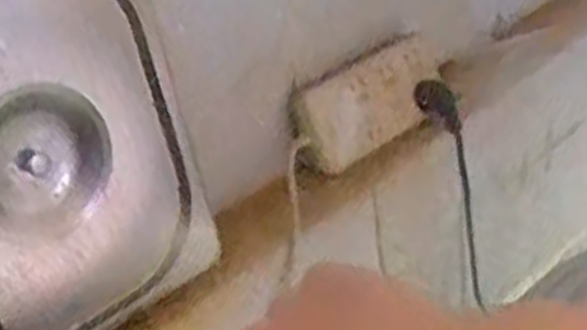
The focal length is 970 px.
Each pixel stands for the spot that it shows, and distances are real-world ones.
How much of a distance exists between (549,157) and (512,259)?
13.6 centimetres

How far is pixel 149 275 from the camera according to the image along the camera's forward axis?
803 millimetres

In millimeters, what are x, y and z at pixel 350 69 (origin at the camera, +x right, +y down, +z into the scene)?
(57, -95, 965)

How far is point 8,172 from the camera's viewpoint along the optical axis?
2.371 feet

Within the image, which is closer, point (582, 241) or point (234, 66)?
point (234, 66)

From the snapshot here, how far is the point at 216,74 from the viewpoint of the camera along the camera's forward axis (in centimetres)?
83.7

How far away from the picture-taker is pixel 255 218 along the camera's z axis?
2.898 ft

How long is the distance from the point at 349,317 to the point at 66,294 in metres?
0.476

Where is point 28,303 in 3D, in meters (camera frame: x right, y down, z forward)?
(-0.204, 0.107, 0.737)

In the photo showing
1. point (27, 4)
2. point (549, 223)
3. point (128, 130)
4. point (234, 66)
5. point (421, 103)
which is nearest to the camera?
point (27, 4)

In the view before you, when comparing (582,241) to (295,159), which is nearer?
(295,159)

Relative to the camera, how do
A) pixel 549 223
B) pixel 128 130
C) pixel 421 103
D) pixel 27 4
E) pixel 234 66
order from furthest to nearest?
pixel 549 223, pixel 421 103, pixel 234 66, pixel 128 130, pixel 27 4

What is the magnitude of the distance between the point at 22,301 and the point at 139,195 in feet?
0.417

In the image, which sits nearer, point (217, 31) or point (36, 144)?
point (36, 144)

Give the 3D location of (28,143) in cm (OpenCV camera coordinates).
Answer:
(-20.1, -1.6, 72.8)

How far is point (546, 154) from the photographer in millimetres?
1169

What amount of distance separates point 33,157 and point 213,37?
0.195 m

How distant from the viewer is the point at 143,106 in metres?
0.778

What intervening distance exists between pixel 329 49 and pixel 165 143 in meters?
0.227

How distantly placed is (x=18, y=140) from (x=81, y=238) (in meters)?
0.096

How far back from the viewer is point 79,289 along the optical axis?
0.765 meters

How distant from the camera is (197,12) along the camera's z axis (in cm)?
81.3

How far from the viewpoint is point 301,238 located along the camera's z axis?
0.902m
